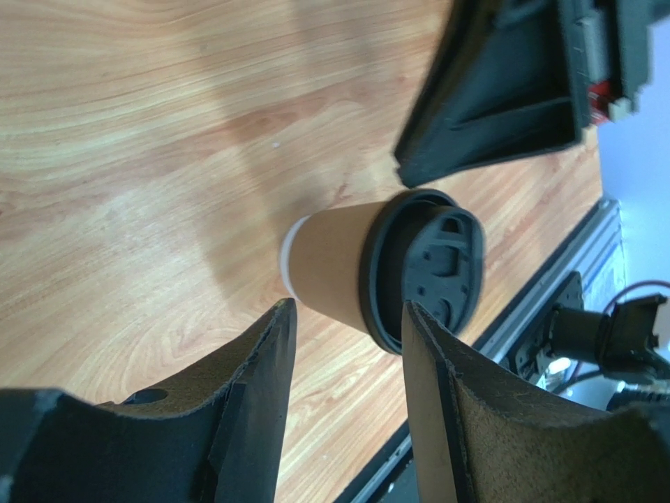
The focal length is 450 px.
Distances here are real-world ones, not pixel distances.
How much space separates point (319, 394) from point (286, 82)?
0.681ft

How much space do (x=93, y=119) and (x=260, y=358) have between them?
0.562 ft

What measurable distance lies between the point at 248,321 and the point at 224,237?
5.3cm

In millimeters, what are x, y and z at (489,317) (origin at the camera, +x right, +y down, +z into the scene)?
(162, 69, 469)

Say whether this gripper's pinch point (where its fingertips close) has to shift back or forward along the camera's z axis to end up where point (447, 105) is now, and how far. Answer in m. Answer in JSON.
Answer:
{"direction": "forward", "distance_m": 0.044}

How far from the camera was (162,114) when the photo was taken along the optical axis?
23.1 centimetres

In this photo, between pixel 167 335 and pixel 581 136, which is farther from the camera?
pixel 167 335

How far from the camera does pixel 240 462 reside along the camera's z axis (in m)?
0.073

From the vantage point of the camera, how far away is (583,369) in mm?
575

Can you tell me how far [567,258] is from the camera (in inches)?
23.48

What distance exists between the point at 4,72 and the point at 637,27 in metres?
0.244

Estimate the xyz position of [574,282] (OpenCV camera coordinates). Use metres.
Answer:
(0.323, 0.042, 0.598)

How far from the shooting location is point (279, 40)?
274mm

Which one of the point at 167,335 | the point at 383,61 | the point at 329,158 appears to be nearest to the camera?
the point at 167,335

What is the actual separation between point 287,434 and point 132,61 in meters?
0.236

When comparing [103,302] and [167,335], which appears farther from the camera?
[167,335]

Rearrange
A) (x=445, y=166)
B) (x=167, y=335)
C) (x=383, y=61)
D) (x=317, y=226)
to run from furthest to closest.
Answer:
(x=383, y=61) → (x=317, y=226) → (x=167, y=335) → (x=445, y=166)

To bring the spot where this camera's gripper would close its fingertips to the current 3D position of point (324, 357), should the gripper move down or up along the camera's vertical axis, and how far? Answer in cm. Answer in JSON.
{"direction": "down", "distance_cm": 5.3}

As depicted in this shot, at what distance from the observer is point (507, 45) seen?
0.178m

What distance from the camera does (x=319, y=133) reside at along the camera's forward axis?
11.80 inches

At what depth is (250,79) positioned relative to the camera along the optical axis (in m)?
0.263

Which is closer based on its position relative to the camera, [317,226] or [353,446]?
[317,226]

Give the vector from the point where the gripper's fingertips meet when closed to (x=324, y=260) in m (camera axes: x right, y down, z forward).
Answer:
(-0.010, -0.016, 0.096)

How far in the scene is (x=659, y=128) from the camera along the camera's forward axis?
63.9 cm

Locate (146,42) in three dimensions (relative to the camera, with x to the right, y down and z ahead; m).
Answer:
(-0.092, -0.102, 0.224)

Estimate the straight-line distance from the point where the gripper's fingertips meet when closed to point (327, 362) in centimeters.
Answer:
18.0

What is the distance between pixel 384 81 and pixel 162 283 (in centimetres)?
21.6
